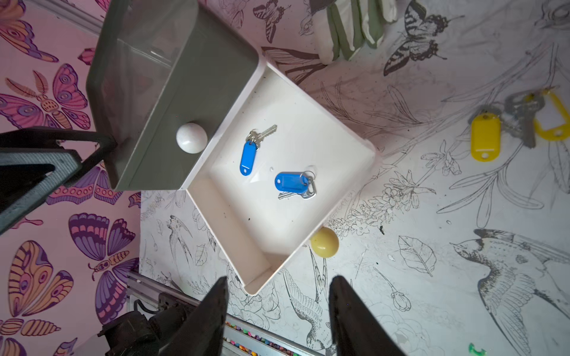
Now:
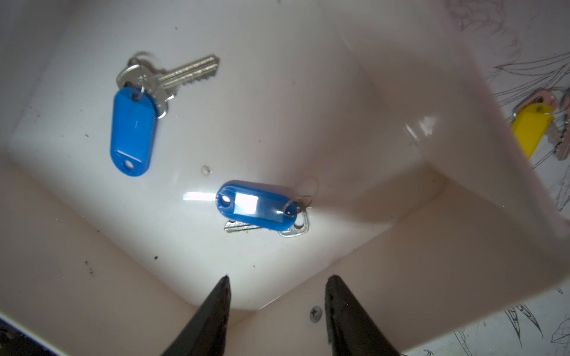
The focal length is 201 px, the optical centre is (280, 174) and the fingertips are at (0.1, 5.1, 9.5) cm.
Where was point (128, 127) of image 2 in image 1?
[246, 155]
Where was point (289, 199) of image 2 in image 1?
[304, 176]
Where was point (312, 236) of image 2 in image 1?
[318, 198]
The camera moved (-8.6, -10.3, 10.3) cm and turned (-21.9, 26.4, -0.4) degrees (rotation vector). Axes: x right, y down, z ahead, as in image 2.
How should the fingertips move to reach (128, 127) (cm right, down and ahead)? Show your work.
Match in image 1: (246, 155)
Lens distortion: small
With the camera's turn undone = (246, 155) rotated by (21.9, -26.4, 0.4) degrees = (119, 52)
Shift in y = 52 - 127 = -75 px
Pixels from centre = 52 - 174 = -122 px
Depth = (focal length · move down - pixels from centre · move ahead) / shift = (201 · (-10.3) - (-122) · 10.3) / (-75) = (-2070.3 - (-1256.6)) / (-75) = -813.7 / (-75) = 10.8 cm
Right of the camera = (x - centre x) · depth / focal length = (128 - 280) · 10.8 / 201 = -8.2 cm
Down from the camera = (y - centre y) · depth / focal length = (127 - 174) · 10.8 / 201 = -2.5 cm
Offset = (right, down, depth) - fingertips = (-8.2, -2.5, 10.8) - (0.1, 5.1, 9.5) = (-8.3, -7.6, 1.3) cm
If I closed now, would that point be between the fingertips? no
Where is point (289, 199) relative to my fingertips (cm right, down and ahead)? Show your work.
Match in image 1: (304, 176)
Lens distortion: small
With the camera's turn undone = (304, 176) rotated by (21.9, -26.4, 0.4) degrees = (206, 92)
Shift in y = 92 - 199 = -107 px
Pixels from centre = 92 - 174 = -82 px
Depth = (focal length · move down - pixels from centre · move ahead) / shift = (201 · (-10.3) - (-82) · 10.3) / (-107) = (-2070.3 - (-844.6)) / (-107) = -1225.7 / (-107) = 11.5 cm
Right of the camera = (x - centre x) · depth / focal length = (289 - 280) · 11.5 / 201 = 0.5 cm
Down from the camera = (y - centre y) · depth / focal length = (199 - 174) · 11.5 / 201 = 1.4 cm
Offset = (right, down, depth) - fingertips = (0.5, 1.4, 11.5) - (0.1, 5.1, 9.5) = (0.4, -3.7, 2.0) cm
If I closed now, would that point be between the fingertips? no
